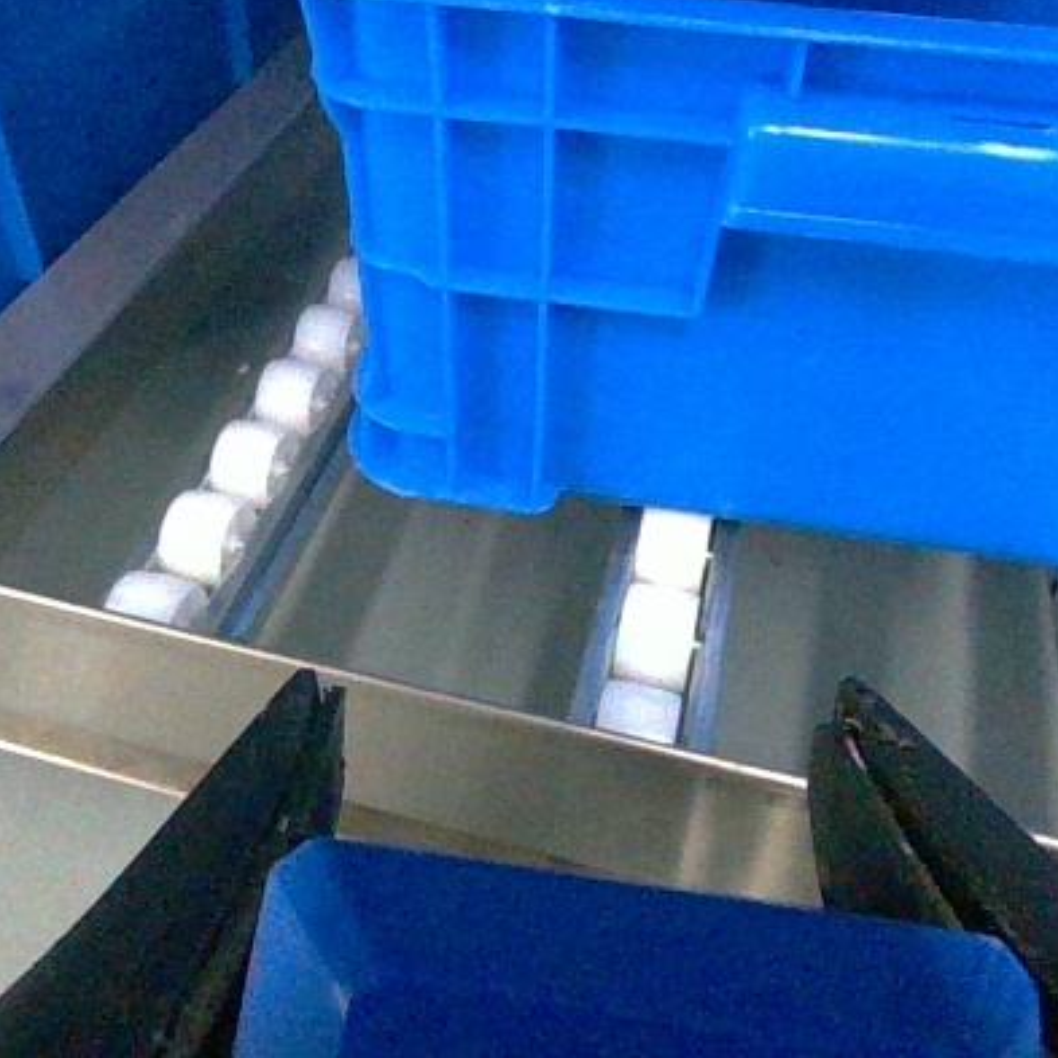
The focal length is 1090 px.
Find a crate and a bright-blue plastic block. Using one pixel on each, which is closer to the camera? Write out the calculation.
Crate: pixel (835, 141), depth: about 22.2 cm
Bright-blue plastic block: pixel (394, 951), depth: about 6.1 cm
Depths: 6.1 < 22.2
Closer to the camera: bright-blue plastic block
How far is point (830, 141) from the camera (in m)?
0.222
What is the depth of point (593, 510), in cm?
36.5
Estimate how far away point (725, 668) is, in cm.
32.5
